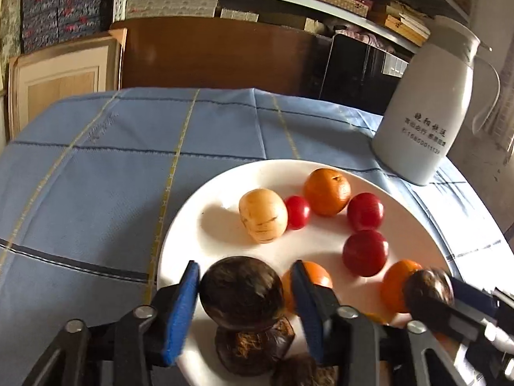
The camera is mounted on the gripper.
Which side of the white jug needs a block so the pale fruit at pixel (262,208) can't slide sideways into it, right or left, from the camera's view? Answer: left
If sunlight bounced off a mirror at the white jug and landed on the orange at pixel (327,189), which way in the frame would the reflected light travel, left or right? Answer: left
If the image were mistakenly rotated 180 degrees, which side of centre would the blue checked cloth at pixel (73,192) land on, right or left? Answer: right
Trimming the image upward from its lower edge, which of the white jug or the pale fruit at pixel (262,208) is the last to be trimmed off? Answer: the white jug
